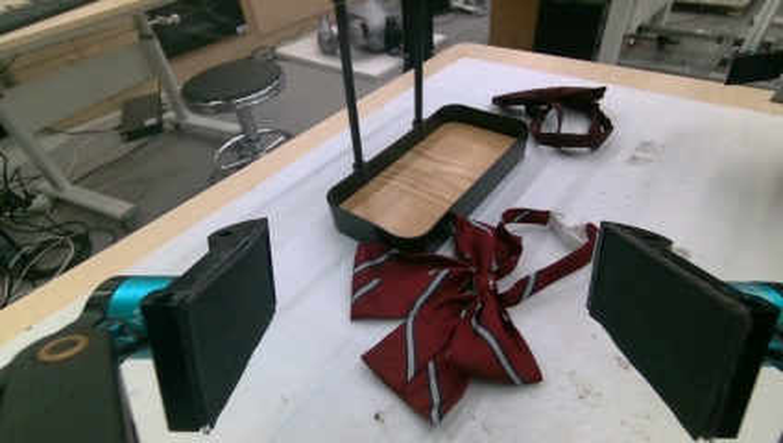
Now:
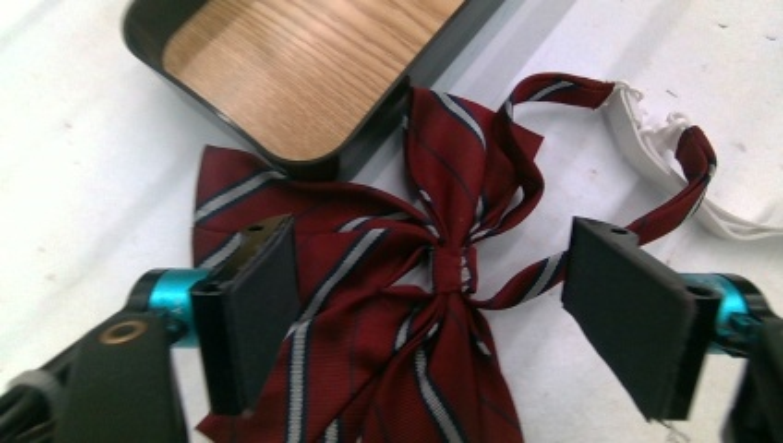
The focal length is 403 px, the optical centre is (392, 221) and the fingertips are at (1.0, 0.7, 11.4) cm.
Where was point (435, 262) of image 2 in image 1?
[476, 280]
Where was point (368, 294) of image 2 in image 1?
[443, 301]
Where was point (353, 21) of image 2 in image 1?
[423, 197]
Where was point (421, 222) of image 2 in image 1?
[467, 266]
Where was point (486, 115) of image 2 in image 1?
[492, 227]
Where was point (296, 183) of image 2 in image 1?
[405, 254]
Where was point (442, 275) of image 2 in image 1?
[480, 284]
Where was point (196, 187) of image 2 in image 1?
[354, 260]
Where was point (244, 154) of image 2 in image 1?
[377, 245]
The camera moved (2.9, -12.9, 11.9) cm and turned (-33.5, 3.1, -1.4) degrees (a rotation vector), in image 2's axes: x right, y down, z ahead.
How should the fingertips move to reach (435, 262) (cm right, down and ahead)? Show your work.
In image 1: (476, 280)
Lens distortion: small
With the camera's turn undone = (476, 280) rotated by (33.5, -3.1, 1.4) degrees = (461, 34)
Shift in y = 34 - 262 = -228 px
Pixels from centre = 34 - 221 = -187 px
Depth = (focal length * move down - pixels from centre * move ahead) / shift = (403 * (-12.9) - (-187) * 11.9) / (-228) = (-5198.7 - (-2225.3)) / (-228) = -2973.4 / (-228) = 13.0 cm
Right of the camera = (x - centre x) * depth / focal length = (435 - 392) * 13.0 / 403 = 1.4 cm
Down from the camera = (y - centre y) * depth / focal length = (262 - 221) * 13.0 / 403 = 1.3 cm
Offset = (right, down, depth) - fingertips = (1.4, 1.3, 13.0) - (1.0, 0.7, 11.4) = (0.4, 0.6, 1.6) cm
Between the fingers? maybe
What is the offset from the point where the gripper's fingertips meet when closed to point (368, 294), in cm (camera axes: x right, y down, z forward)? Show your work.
In image 1: (443, 301)
Lens distortion: small
With the camera's turn undone = (443, 301) rotated by (33.5, -3.1, 1.4) degrees = (424, 57)
Shift in y = 57 - 294 = -237 px
Pixels from centre = 57 - 221 = -164 px
Depth = (focal length * move down - pixels from centre * move ahead) / shift = (403 * (-12.9) - (-164) * 11.9) / (-237) = (-5198.7 - (-1951.6)) / (-237) = -3247.1 / (-237) = 13.7 cm
Right of the camera = (x - centre x) * depth / focal length = (368 - 392) * 13.7 / 403 = -0.8 cm
Down from the camera = (y - centre y) * depth / focal length = (294 - 221) * 13.7 / 403 = 2.5 cm
Offset = (right, down, depth) - fingertips = (-0.8, 2.5, 13.7) - (1.0, 0.7, 11.4) = (-1.8, 1.8, 2.3) cm
Between the fingers? no
